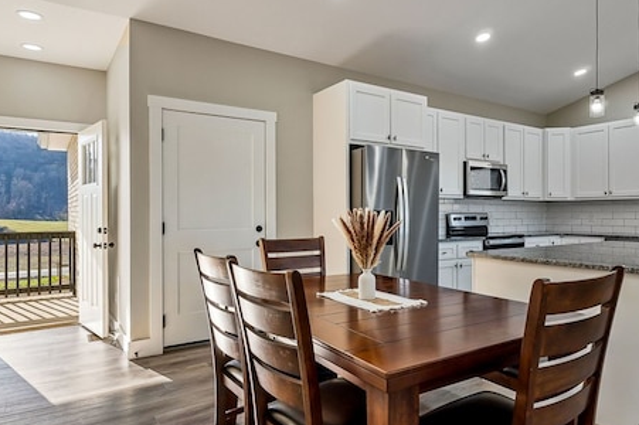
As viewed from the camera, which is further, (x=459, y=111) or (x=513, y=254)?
(x=459, y=111)

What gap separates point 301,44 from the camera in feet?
13.7

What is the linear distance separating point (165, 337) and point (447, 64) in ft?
12.5

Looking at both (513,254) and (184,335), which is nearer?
(513,254)

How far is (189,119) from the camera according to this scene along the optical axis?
12.8 ft

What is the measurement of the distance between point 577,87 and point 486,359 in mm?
5629

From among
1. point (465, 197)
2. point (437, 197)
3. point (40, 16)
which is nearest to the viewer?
point (40, 16)

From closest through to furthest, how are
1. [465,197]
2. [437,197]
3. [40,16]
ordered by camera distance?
[40,16] → [437,197] → [465,197]

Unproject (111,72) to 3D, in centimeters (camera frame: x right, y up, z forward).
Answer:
(-198, 135, 462)

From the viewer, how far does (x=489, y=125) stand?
530 centimetres

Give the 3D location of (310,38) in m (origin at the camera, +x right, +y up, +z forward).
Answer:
(-0.06, 1.56, 4.11)

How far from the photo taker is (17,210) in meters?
7.85

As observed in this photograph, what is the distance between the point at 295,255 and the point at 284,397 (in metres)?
1.32

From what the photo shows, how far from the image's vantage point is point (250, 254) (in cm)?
419

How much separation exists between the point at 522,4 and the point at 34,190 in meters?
7.78

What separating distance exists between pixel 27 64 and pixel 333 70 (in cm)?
288

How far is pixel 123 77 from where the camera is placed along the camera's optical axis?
389 centimetres

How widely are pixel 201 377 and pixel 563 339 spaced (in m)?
2.62

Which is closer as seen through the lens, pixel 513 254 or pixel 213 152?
pixel 513 254

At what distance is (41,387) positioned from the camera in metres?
3.15

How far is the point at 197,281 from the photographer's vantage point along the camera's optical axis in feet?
13.0

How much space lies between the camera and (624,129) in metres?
5.16

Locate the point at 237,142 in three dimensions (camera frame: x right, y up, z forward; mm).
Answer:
(-709, 620, 4112)
